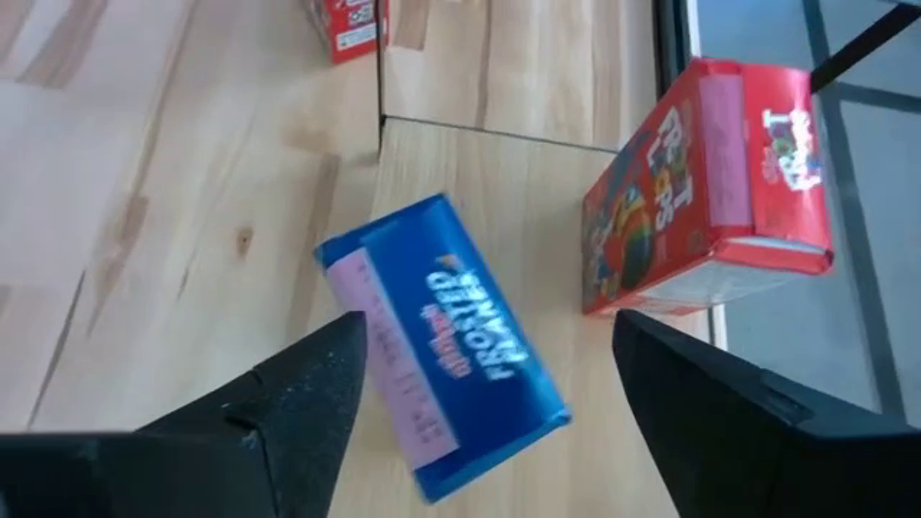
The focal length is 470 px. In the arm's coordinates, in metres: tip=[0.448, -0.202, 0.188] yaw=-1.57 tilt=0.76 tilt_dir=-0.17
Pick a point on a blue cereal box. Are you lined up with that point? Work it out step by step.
Blue cereal box: at (439, 346)
Spot straight below the gripper: (498, 341)
Gap right in the picture ≈ -0.014 m
Gap up in the picture ≈ -0.002 m
Picture right, in the arm's axes = (cos(yaw), sin(yaw)) = (cos(-1.57), sin(-1.57)) = (0.001, -1.000)
Picture up, in the arm's axes = (-sin(yaw), cos(yaw)) = (1.000, 0.001)
Move = gap right * picture right + gap up * picture up = -0.014 * (0.001, -1.000) + (-0.002) * (1.000, 0.001) = (-0.002, 0.014) m
New position = tip + move = (0.448, -0.202) + (-0.002, 0.014) = (0.446, -0.188) m
Length of the move = sqrt((-0.002)^2 + 0.014^2) = 0.014 m
Lined up (within 0.02 m)? 0.014 < 0.02, so yes
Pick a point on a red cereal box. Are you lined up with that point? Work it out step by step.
Red cereal box: at (713, 187)
Spot straight below the gripper: (498, 341)
Gap right in the picture ≈ 0.071 m
Gap up in the picture ≈ 0.051 m
Picture right, in the arm's axes = (cos(yaw), sin(yaw)) = (cos(-1.57), sin(-1.57)) = (0.001, -1.000)
Picture up, in the arm's axes = (-sin(yaw), cos(yaw)) = (1.000, 0.001)
Move = gap right * picture right + gap up * picture up = 0.071 * (0.001, -1.000) + 0.051 * (1.000, 0.001) = (0.051, -0.071) m
New position = tip + move = (0.448, -0.202) + (0.051, -0.071) = (0.499, -0.273) m
Length of the move = sqrt(0.051^2 + (-0.071)^2) = 0.087 m
Lined up (within 0.02 m)? 0.087 >= 0.02, so no
